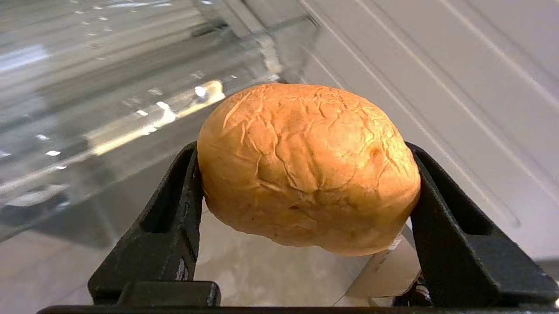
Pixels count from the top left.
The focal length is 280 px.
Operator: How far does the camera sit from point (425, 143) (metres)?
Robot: I'd say 0.312 m.
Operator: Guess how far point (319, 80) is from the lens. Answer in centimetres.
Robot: The camera is 37.8 cm from point (319, 80).
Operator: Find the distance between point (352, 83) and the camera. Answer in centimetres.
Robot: Close to 34.5 cm.
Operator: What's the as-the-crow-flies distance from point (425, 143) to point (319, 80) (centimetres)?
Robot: Looks like 15.6 cm.
